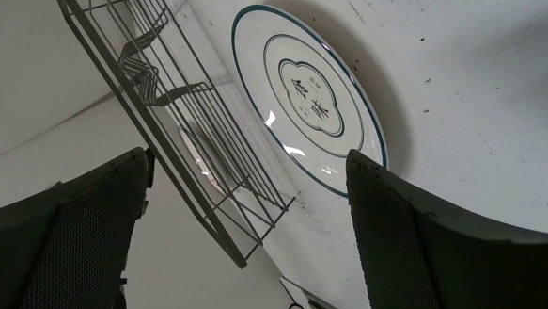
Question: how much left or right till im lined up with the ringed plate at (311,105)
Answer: right by 0.046 metres

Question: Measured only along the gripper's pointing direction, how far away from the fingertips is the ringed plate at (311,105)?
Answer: 0.120 metres

